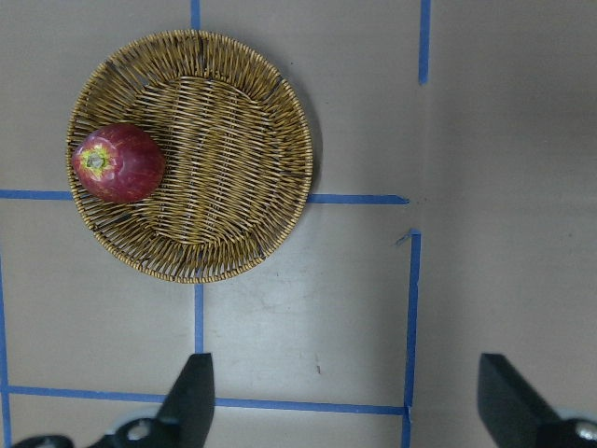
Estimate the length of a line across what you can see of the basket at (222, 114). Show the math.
Real size ≈ 25.3 cm
Edges: (189, 30), (189, 283)
Size in pixels = 283 − 30 = 253 px
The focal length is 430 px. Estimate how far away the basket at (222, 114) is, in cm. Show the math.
Distance from the camera = focal length × real size ÷ size in pixels = 430 × 25.3 ÷ 253 = 43.0 cm
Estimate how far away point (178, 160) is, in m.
0.47
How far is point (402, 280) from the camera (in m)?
0.47
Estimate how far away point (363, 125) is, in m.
0.46
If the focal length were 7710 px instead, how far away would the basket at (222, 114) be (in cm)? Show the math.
Distance from the camera = focal length × real size ÷ size in pixels = 7710 × 25.3 ÷ 253 = 771.0 cm
